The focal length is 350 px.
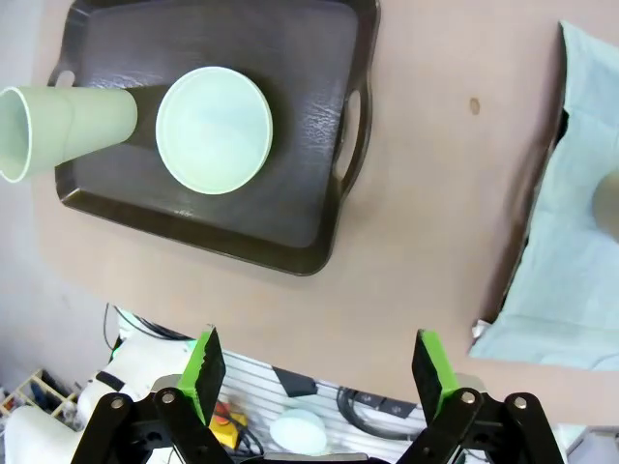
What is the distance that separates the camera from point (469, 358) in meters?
0.373

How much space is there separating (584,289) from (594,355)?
4.22 inches

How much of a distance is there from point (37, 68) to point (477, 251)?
64.4cm

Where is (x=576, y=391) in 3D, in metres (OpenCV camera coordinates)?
(0.369, 0.210, 0.354)

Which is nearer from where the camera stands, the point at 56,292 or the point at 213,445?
the point at 213,445

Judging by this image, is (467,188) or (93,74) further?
(93,74)

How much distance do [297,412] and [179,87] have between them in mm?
596

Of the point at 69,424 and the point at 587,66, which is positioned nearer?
the point at 587,66

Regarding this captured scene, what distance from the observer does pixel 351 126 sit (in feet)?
1.023

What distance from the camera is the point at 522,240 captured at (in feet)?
1.018

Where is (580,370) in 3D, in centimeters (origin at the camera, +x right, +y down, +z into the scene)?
(35.6, 17.1, 34.2)

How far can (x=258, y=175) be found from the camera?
34.9 centimetres

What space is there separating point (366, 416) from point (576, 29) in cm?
69.9

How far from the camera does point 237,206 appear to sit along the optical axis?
14.46 inches

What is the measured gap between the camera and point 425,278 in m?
0.352

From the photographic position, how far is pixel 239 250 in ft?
1.199

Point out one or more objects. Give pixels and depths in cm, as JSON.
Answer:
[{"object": "tray", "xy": [290, 232], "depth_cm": 36.4}, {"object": "cup", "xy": [57, 127], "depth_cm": 23.5}, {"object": "bowl", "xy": [214, 130], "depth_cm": 33.0}]

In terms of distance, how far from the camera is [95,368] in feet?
6.937
